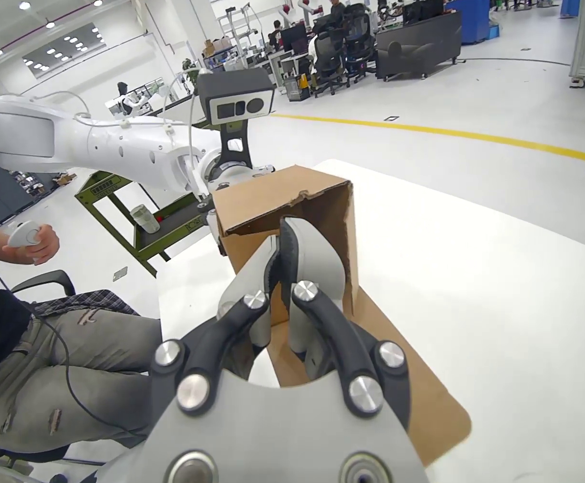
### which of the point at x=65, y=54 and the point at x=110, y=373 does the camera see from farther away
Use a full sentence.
Between the point at x=65, y=54 and the point at x=110, y=373, the object deeper in the scene is the point at x=65, y=54.

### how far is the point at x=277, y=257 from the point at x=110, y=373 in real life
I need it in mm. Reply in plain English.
Straight-line distance, the point at x=110, y=373 to the point at x=277, y=257: 698 millimeters.

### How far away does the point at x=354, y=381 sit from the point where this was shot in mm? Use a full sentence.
From the lens, the point at x=354, y=381 is about 60 millimeters away.

